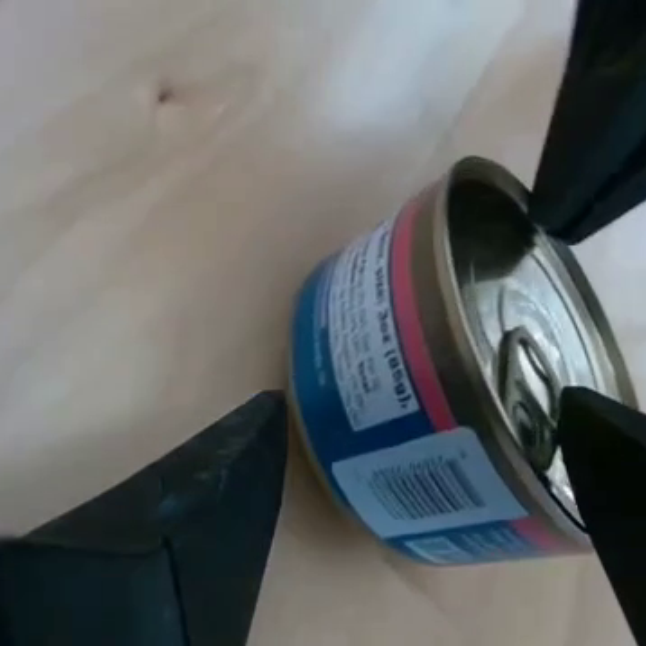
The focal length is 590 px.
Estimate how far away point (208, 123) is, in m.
0.139
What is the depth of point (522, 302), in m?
0.132
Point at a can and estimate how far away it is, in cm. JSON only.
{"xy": [452, 325], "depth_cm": 9.8}
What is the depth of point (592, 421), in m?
0.092
